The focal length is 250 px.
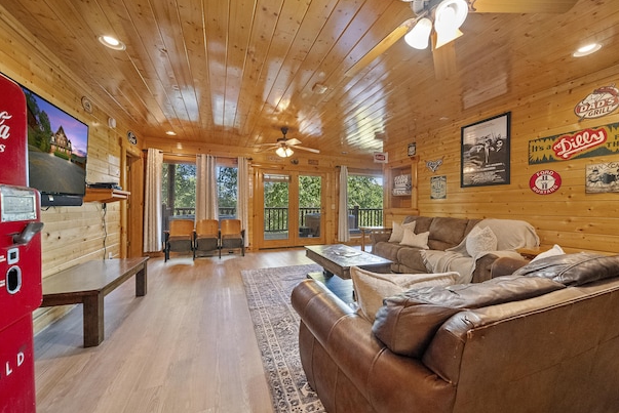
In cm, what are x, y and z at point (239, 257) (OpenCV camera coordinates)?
(-138, 102, 493)

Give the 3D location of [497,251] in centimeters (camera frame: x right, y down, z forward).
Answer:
(204, 49, 269)

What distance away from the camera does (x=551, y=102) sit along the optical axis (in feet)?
9.17

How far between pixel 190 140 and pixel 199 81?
2.74 meters

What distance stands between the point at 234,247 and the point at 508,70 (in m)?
4.74

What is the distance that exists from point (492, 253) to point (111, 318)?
12.5 ft

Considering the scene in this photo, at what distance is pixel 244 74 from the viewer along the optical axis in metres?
2.51

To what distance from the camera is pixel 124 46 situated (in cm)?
208

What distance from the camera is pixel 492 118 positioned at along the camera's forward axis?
133 inches

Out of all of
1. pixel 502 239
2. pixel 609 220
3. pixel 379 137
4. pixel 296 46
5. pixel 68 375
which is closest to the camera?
pixel 68 375

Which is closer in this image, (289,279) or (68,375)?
(68,375)

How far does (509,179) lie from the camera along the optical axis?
3.22 metres

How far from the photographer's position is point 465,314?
0.73m

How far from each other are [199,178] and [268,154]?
157cm

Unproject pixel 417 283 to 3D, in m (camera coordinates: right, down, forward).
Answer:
(0.50, 0.36, 1.15)

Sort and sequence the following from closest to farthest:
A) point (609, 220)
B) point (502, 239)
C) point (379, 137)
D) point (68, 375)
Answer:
point (68, 375) < point (609, 220) < point (502, 239) < point (379, 137)

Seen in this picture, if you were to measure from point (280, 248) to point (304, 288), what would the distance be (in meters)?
4.54

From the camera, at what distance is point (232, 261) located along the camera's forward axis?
4.60m

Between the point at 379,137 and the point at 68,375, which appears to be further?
the point at 379,137

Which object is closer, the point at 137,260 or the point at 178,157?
the point at 137,260

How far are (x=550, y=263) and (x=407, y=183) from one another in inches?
160

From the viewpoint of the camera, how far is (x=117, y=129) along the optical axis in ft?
12.1

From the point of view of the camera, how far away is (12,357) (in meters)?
1.02
